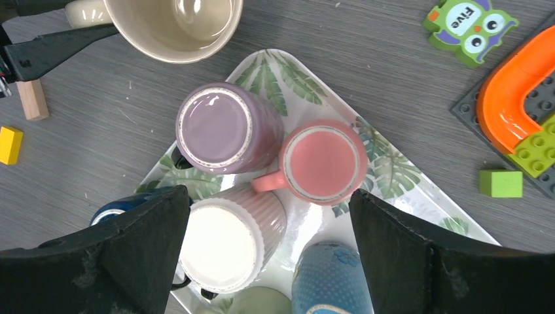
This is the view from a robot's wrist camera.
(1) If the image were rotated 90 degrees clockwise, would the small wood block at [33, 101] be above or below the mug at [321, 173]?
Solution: above
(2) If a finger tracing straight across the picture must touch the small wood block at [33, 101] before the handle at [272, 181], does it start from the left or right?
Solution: left
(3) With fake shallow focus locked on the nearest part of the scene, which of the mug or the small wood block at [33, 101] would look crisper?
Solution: the mug
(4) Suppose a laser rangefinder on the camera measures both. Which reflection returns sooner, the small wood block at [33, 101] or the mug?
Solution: the mug
